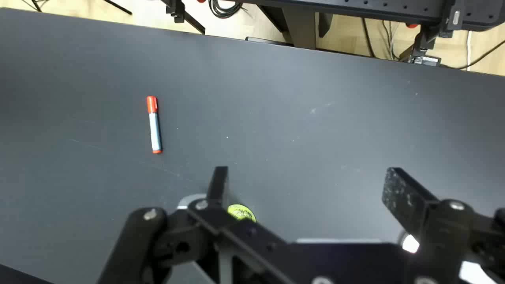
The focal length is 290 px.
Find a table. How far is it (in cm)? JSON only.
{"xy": [276, 118], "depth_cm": 61.4}
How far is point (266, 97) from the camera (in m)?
0.615
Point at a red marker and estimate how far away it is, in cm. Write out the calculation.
Pixel: (154, 126)
Edges: (151, 96), (157, 153)
Apparent span = sqrt((157 - 151)^2 + (153 - 96)^2) = 57 px
Real span: about 13.2 cm
Depth = focal length * real span / apparent span = 290 * 13.2 / 57 = 67.2 cm
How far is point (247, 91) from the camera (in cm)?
62.2
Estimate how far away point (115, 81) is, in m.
0.685
